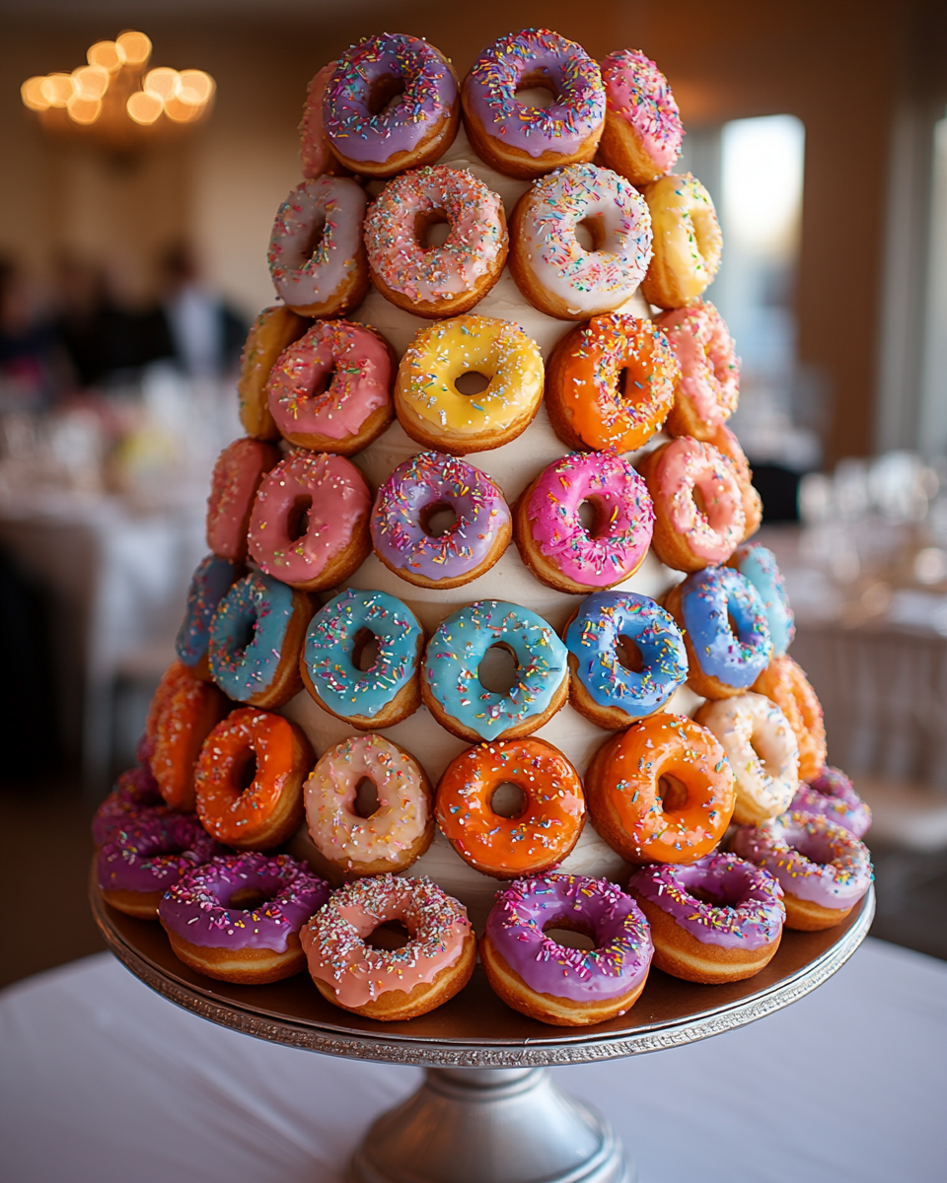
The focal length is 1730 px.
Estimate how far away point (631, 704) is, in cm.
93.2
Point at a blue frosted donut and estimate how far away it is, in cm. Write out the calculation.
Position in the image: (464, 680)
Endpoints: (421, 685), (567, 658)
Apparent size = √((567 - 421)² + (685 - 658)²) = 148 px
Physical size ≈ 7.9 cm
Distance from the camera = focal length × physical size / apparent size = 1730 × 7.9 / 148 = 92.3 cm
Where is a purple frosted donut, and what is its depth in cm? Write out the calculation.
Position in the image: (236, 923)
Endpoints: (159, 913), (327, 889)
Apparent size = √((327 - 159)² + (913 - 889)²) = 170 px
Physical size ≈ 9.1 cm
Distance from the camera = focal length × physical size / apparent size = 1730 × 9.1 / 170 = 92.6 cm
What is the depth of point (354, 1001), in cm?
86.2
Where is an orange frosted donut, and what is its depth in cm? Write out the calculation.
Position in the image: (661, 791)
Endpoints: (628, 862), (692, 721)
Apparent size = √((692 - 628)² + (862 - 721)²) = 155 px
Physical size ≈ 8.4 cm
Distance from the camera = focal length × physical size / apparent size = 1730 × 8.4 / 155 = 93.8 cm
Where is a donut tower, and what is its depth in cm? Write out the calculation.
Position in the image: (486, 576)
Endpoints: (493, 43), (501, 995)
Apparent size = √((501 - 493)² + (995 - 43)²) = 952 px
Physical size ≈ 52.4 cm
Distance from the camera = focal length × physical size / apparent size = 1730 × 52.4 / 952 = 95.2 cm
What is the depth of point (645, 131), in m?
0.98
